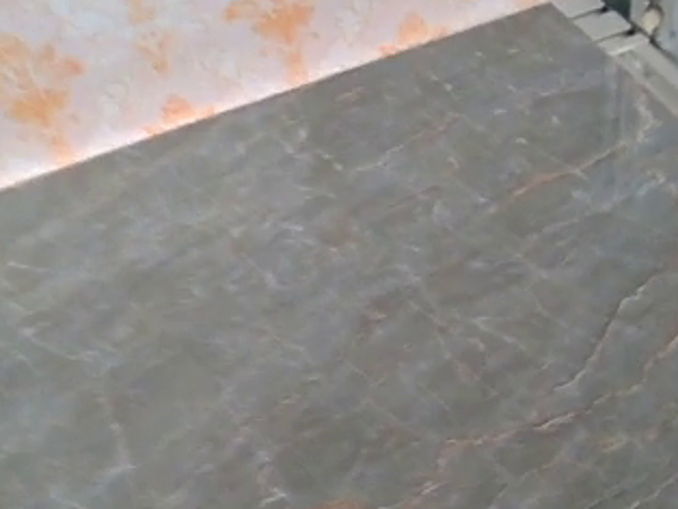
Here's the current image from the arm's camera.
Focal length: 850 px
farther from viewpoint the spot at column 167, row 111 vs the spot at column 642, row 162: The spot at column 167, row 111.
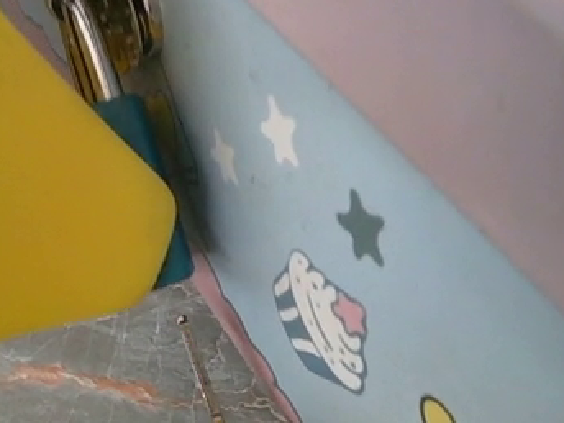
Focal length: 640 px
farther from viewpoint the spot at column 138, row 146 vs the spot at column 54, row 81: The spot at column 138, row 146.
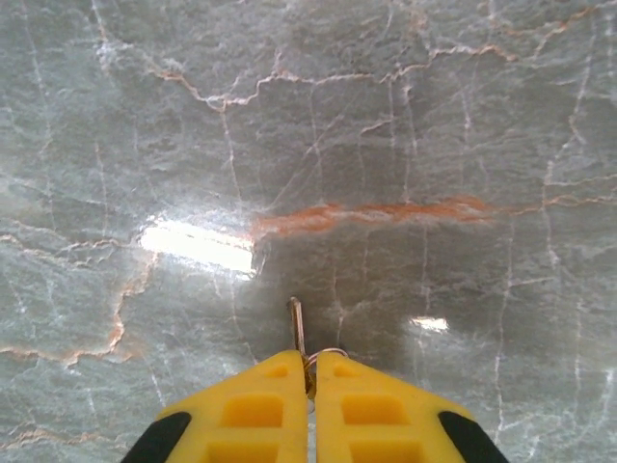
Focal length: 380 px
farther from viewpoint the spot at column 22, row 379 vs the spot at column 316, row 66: The spot at column 22, row 379.
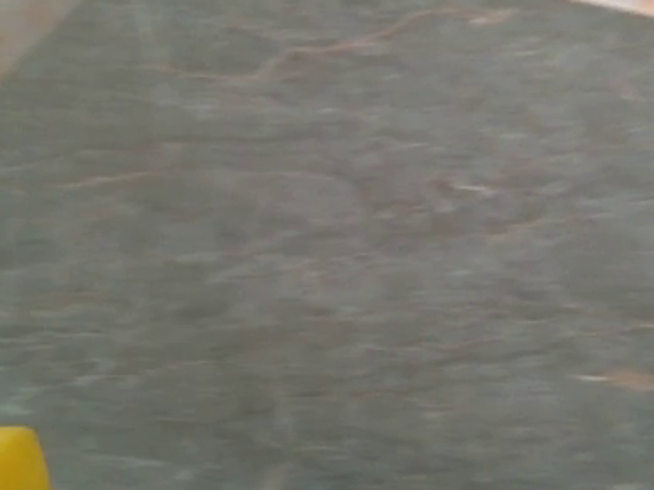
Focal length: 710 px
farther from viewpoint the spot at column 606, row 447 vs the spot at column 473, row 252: The spot at column 473, row 252.
